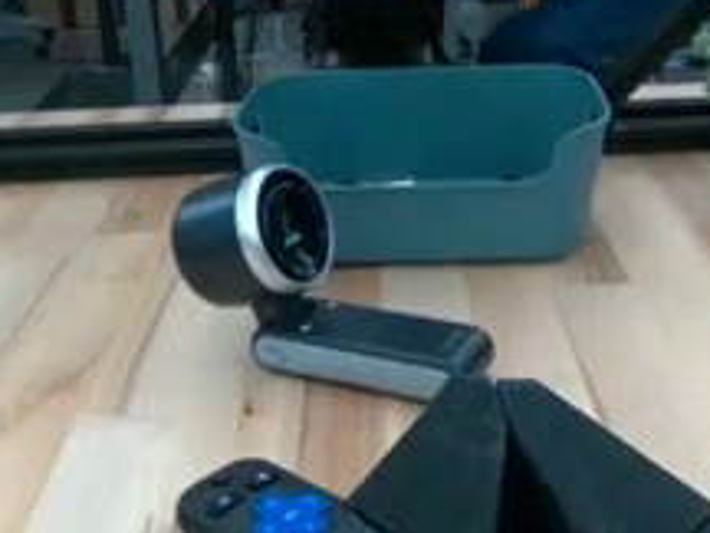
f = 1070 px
Say whether the point at (379, 442) sits closer to the lens than the point at (438, 511) does.
Answer: nope
What's the camera depth reading for the point at (645, 403) in millimetres?
Answer: About 447 millimeters.
How much distance separates the camera from the point at (119, 380) in millimetres?
Answer: Close to 485 millimeters.
Checking: how far is the point at (208, 353) from my camera right now in millimetres?
Answer: That's 503 millimeters.
